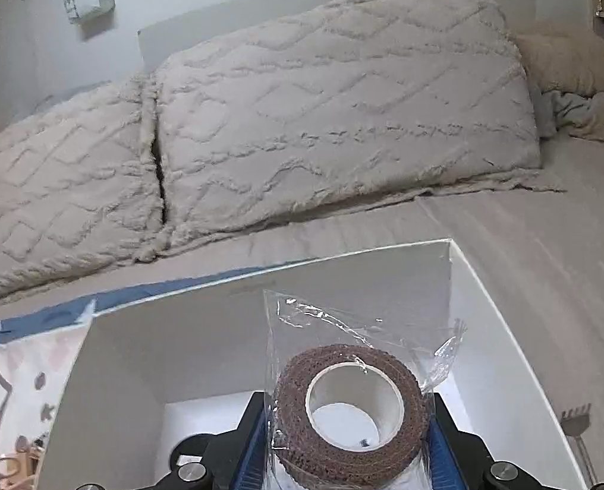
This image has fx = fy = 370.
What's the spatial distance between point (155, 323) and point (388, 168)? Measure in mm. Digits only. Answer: 401
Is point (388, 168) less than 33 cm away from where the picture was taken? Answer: No
